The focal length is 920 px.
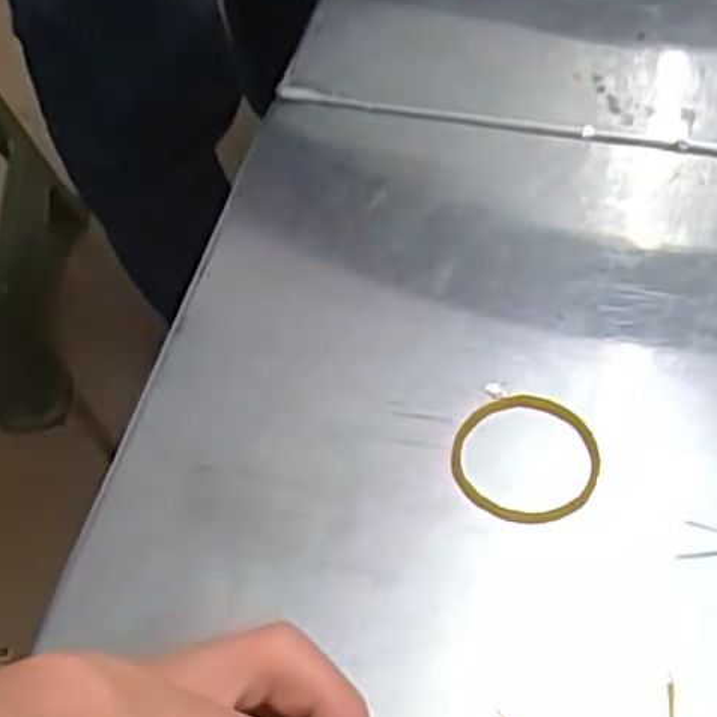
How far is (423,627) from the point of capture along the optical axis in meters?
0.196

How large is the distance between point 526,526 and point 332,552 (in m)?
0.045

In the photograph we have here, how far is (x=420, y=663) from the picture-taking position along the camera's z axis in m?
0.191

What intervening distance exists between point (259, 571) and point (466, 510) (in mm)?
50

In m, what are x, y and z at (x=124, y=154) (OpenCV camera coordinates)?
(-0.174, -0.148, 0.776)

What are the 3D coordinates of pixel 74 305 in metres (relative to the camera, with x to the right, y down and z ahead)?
(-0.378, -0.059, 1.348)

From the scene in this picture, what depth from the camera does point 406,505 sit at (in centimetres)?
21.5

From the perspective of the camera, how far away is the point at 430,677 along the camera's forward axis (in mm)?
188

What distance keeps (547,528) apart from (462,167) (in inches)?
4.97

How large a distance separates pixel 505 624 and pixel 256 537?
61 millimetres

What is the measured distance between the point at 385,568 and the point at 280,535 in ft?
0.085

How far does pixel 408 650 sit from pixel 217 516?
2.23 inches

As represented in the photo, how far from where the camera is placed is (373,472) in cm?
22.3

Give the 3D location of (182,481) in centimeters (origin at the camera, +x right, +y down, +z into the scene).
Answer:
(-4.2, 3.1, 22.7)

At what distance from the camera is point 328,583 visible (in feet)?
0.670

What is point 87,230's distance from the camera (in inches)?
51.94

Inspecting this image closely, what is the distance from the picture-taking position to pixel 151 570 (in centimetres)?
21.3

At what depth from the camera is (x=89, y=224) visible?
1.318 metres
